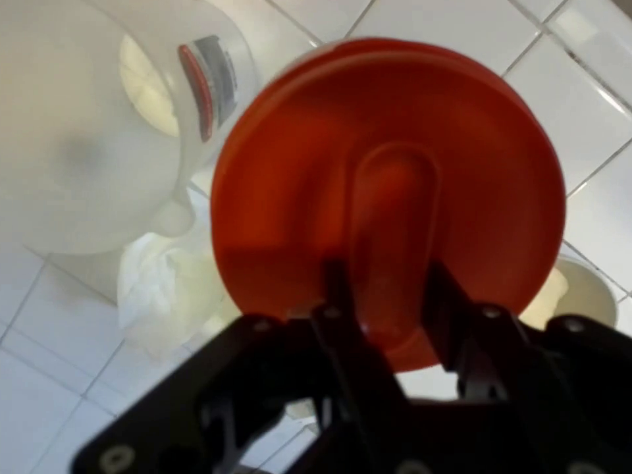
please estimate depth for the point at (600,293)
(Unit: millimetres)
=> 436 mm.
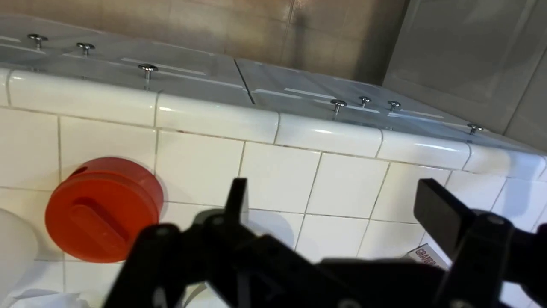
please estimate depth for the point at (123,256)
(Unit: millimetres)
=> 376 mm.
